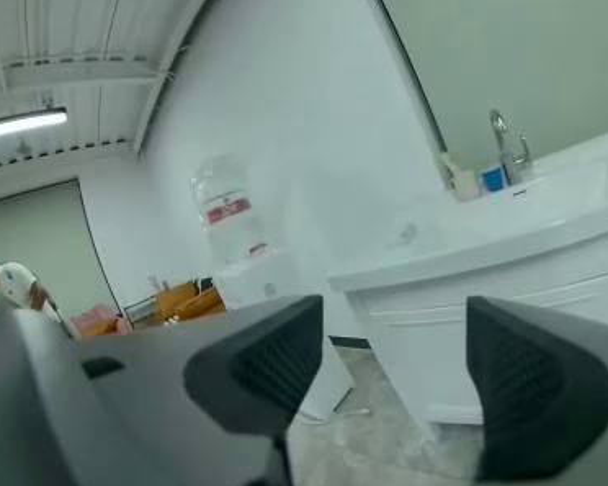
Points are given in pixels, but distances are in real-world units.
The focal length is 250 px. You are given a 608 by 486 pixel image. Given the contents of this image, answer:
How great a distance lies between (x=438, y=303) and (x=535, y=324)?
53.8cm

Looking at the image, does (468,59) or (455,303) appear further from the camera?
(468,59)

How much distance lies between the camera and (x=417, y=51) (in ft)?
2.53

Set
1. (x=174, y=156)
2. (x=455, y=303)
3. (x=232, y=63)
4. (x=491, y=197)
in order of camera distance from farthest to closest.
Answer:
(x=174, y=156) → (x=232, y=63) → (x=491, y=197) → (x=455, y=303)

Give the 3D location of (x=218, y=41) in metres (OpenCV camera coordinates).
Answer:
(-0.763, -1.427, 1.525)

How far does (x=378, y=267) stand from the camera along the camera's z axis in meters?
0.57

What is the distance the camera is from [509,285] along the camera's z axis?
39.1 cm

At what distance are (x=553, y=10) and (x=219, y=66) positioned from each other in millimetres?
2059

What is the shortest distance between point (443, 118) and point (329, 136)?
54.5 cm

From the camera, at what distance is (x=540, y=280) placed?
1.124 feet

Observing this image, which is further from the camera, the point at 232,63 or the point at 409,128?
the point at 232,63

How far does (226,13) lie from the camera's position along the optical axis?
4.524 feet

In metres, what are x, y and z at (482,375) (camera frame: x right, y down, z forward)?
(0.062, 0.055, 0.076)

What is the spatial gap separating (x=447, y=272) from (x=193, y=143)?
7.846 feet

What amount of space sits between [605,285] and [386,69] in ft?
3.28

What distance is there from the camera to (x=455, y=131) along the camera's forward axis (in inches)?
31.70

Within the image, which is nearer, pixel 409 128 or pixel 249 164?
pixel 409 128

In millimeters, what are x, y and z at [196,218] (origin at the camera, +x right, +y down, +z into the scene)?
(-1120, -218, 2656)

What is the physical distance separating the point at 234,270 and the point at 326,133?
756 mm

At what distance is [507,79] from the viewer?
1.874ft

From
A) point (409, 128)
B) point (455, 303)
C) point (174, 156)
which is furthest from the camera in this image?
point (174, 156)

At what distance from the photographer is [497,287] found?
409 millimetres

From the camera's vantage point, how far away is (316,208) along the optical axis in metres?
1.34
